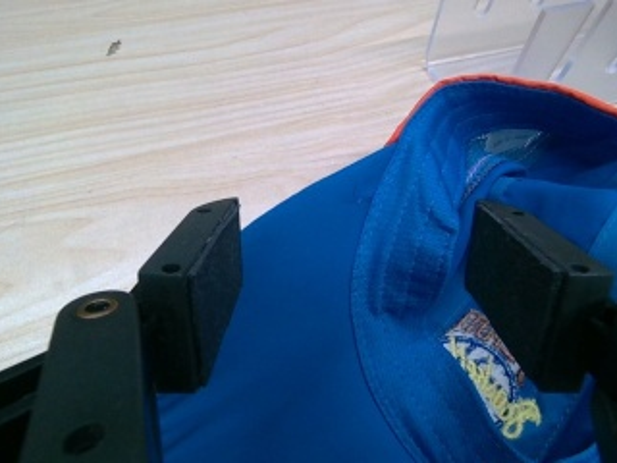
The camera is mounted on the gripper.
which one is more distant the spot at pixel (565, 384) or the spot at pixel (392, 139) Probably the spot at pixel (392, 139).
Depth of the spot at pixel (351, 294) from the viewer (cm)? Looks like 13.7 centimetres.
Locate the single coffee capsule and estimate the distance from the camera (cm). I don't see the single coffee capsule anywhere in the frame.
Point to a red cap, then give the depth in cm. I can't see the red cap here.
